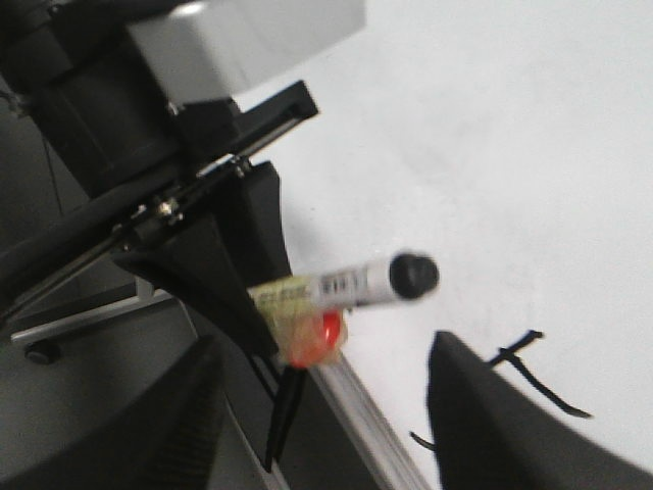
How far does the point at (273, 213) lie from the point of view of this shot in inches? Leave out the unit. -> 8.0
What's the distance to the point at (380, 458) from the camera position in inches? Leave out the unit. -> 11.0
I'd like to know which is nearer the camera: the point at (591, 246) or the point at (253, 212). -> point at (253, 212)
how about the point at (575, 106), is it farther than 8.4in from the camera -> yes
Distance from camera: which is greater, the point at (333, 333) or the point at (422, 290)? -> point at (333, 333)
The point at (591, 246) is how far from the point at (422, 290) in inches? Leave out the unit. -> 6.5
